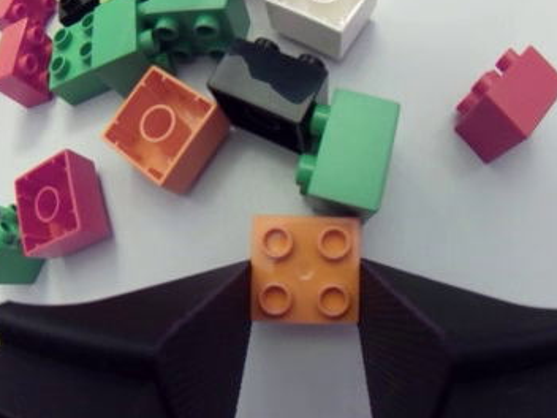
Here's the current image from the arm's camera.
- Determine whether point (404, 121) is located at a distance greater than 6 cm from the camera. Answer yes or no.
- yes
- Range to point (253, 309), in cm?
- It's 10 cm away.
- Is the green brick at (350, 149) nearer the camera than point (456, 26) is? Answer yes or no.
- yes
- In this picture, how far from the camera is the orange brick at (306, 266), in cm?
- Somewhere near 10 cm.
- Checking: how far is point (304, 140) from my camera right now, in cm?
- 11 cm, roughly.
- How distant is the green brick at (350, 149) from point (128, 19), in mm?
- 92 mm or so.
